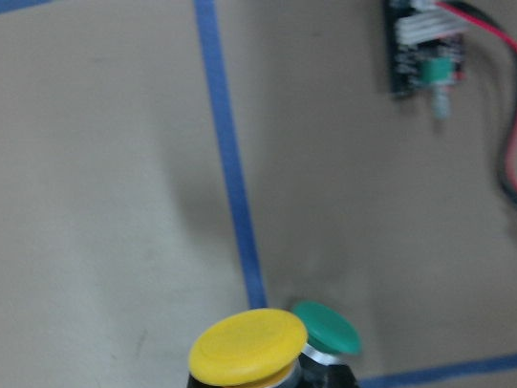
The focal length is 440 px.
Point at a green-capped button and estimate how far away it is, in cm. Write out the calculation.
Pixel: (333, 334)
Edges: (292, 310), (359, 350)
Span in pixels = √((359 − 292)² + (350 − 310)²) = 78 px
Real span ≈ 3.8 cm
Depth = focal length × real span / span in pixels = 440 × 3.8 / 78 = 21.4 cm
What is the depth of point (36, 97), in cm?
22.7
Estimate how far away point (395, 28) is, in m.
0.208
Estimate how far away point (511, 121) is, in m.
0.223
